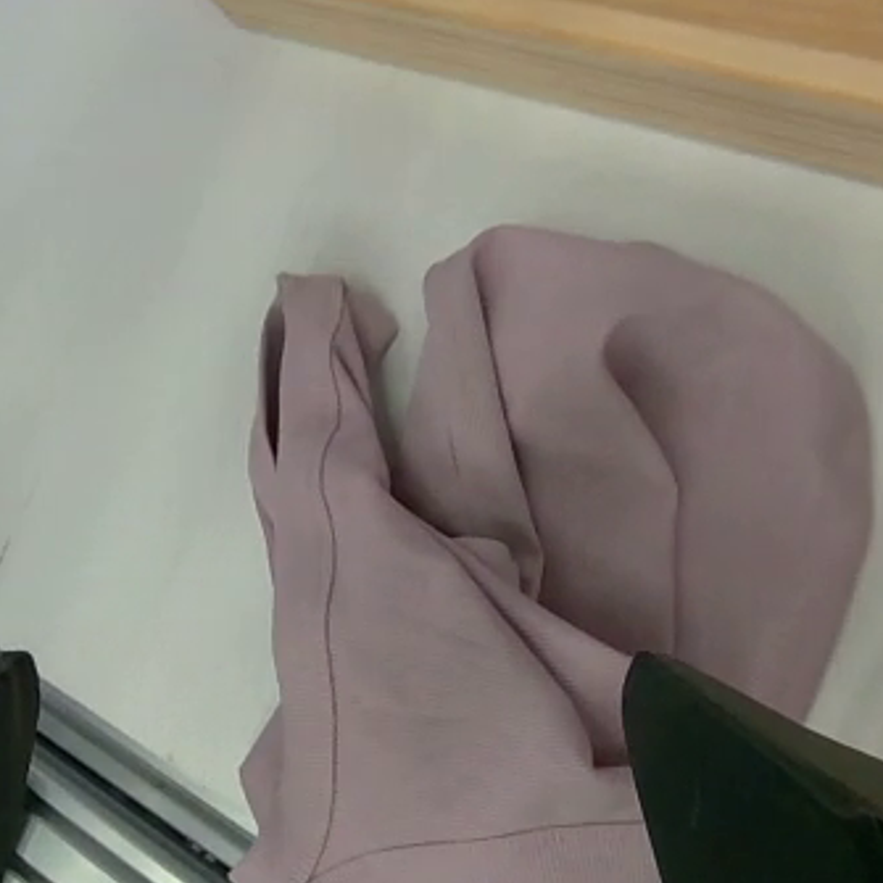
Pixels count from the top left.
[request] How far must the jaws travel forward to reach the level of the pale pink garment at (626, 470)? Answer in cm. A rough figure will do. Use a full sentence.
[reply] Along the gripper's pointing direction, the pale pink garment lies ahead of the fingertips by 17 cm.
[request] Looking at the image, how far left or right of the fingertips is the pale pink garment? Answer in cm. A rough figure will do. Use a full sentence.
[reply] With respect to the gripper tips, the lateral displacement of the pale pink garment is 10 cm to the right.
